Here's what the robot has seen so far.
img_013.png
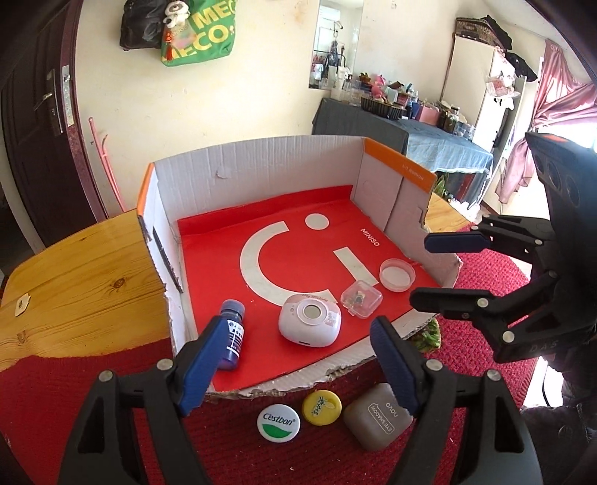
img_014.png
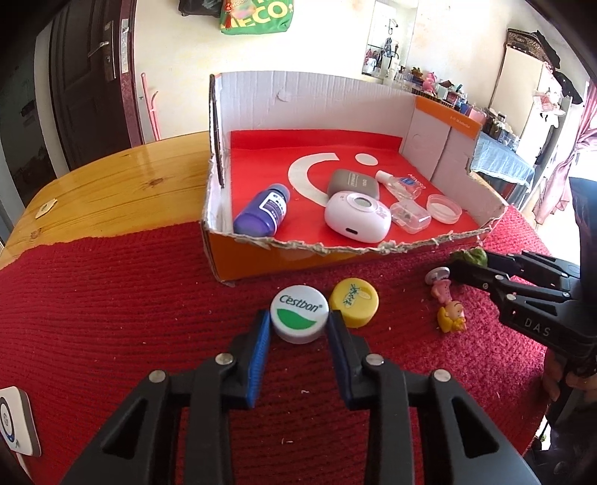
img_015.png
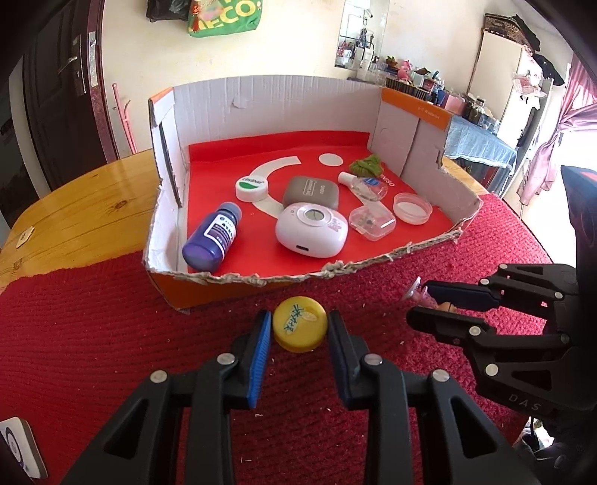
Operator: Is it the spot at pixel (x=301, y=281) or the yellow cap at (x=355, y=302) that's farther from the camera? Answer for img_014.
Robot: the spot at pixel (x=301, y=281)
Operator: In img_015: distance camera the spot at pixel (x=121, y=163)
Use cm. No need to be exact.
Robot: 27 centimetres
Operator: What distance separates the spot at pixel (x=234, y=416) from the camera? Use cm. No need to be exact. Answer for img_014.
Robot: 9 centimetres
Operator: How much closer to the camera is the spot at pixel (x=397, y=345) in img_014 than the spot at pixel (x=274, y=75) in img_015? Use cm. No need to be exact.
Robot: 7 centimetres
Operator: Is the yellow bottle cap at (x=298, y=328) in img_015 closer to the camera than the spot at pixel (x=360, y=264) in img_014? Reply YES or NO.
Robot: YES
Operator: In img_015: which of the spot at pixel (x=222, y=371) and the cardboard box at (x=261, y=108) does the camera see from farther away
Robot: the cardboard box at (x=261, y=108)
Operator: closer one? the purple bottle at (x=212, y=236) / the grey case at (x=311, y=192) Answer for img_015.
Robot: the purple bottle
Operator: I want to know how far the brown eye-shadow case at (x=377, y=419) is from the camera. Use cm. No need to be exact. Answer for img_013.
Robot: 13 centimetres
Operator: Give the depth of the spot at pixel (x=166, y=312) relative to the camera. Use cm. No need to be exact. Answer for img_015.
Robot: 13 centimetres
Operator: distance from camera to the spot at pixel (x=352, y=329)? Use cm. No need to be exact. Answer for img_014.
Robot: 13 centimetres
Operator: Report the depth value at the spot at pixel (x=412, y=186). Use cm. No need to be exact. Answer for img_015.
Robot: 25 centimetres
